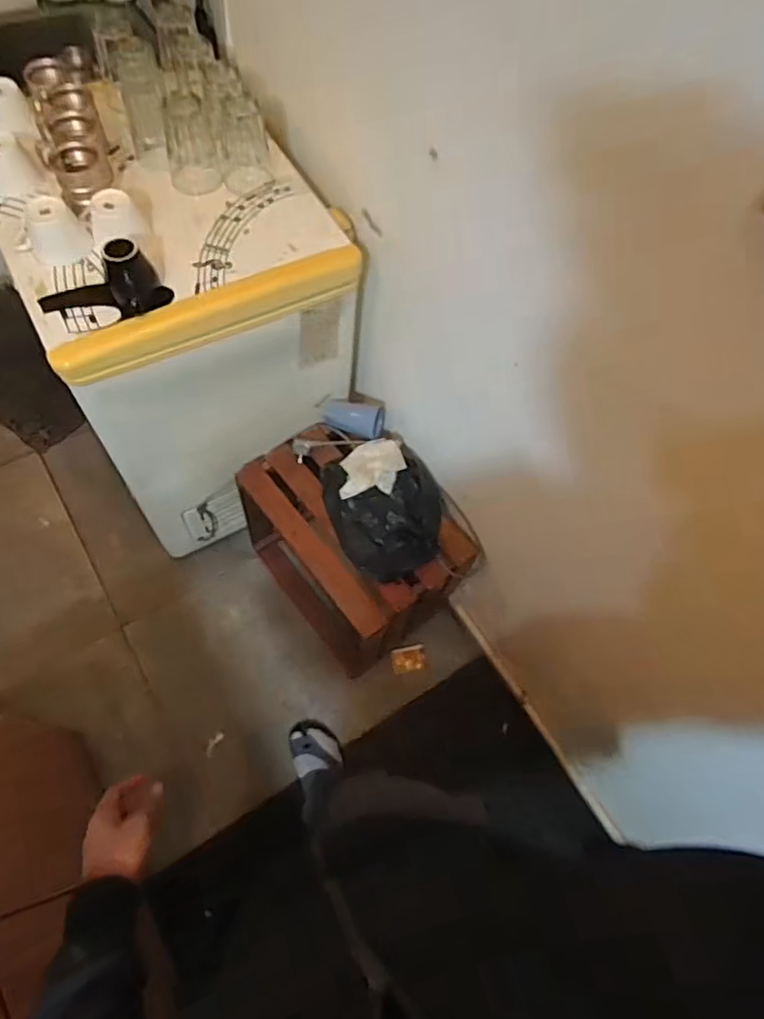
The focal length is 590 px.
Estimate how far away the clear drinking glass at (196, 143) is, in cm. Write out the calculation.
Edges: (179, 91), (198, 196)
Physical size ~ 17.9 cm
Size in pixels = sqrt((198 - 179)**2 + (196 - 91)**2) = 107 px
Distance = focal length * physical size / size in pixels = 590 * 17.9 / 107 = 98.7 cm
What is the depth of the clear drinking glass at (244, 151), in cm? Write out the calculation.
Edges: (241, 94), (249, 193)
Physical size ~ 16.8 cm
Size in pixels = sqrt((249 - 241)**2 + (193 - 94)**2) = 99 px
Distance = focal length * physical size / size in pixels = 590 * 16.8 / 99 = 100.1 cm
